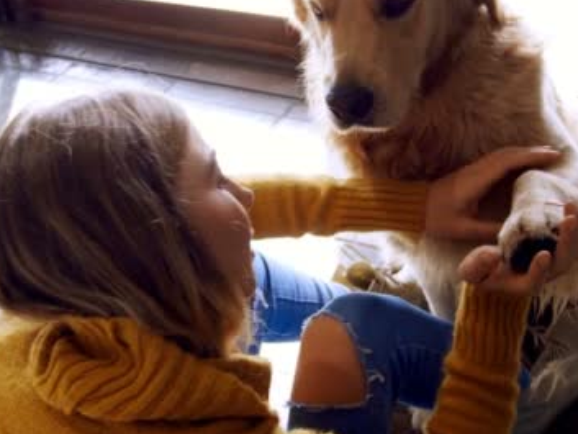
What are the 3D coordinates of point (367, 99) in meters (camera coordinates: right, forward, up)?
(0.11, 1.14, 0.17)

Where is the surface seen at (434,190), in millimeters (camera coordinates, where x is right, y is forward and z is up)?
(223, 1212, 40)

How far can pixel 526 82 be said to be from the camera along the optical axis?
1209 mm

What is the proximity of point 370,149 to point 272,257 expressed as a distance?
0.94 feet

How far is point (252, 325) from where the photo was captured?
1136 mm

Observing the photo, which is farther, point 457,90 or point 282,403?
point 282,403

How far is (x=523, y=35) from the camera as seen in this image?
1.22 metres

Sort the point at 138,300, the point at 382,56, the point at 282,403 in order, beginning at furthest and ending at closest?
the point at 282,403 → the point at 382,56 → the point at 138,300

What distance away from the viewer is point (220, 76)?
7.69 feet

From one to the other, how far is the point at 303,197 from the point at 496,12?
401 millimetres

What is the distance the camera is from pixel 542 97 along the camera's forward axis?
1228 millimetres

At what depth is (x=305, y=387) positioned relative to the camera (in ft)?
3.47

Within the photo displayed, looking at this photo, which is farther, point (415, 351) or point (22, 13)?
point (22, 13)

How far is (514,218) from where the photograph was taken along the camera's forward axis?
0.94 meters

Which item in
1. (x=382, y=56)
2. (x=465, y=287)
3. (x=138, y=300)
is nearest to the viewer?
(x=138, y=300)

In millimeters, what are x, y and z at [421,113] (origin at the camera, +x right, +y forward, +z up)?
(207, 1233, 161)

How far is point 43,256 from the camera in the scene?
776 mm

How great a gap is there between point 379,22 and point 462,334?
47 cm

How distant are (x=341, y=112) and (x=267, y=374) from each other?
464mm

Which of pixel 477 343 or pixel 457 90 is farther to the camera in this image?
pixel 457 90

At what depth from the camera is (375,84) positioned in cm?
114

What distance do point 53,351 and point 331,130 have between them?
2.26 ft

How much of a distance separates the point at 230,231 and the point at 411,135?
1.64ft
